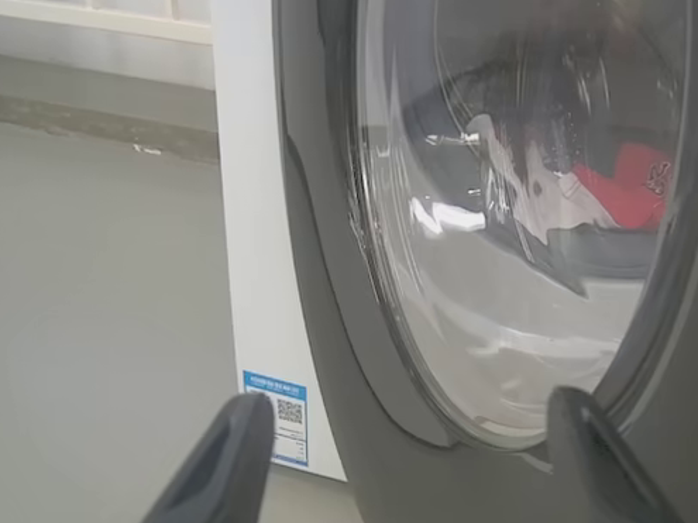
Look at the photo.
Q1. Give me the depth of the spot at pixel x=116, y=148.
A1. 1.28 m

Q2. How much distance separates the camera from the spot at pixel x=98, y=518?
A2. 0.61 m

Q3. Less than 0.7 m from the camera: is that where the spot at pixel x=133, y=76 is?
A3. nope

Q4. I'm trying to figure out if the spot at pixel x=127, y=103 or the spot at pixel x=207, y=388 is closer to the camera. Which?
A4. the spot at pixel x=207, y=388

Q5. Depth to the spot at pixel x=105, y=244, please.
A5. 1.00 m

Q6. Work out how far the spot at pixel x=68, y=52 is from the spot at pixel x=133, y=76.
A6. 0.13 m

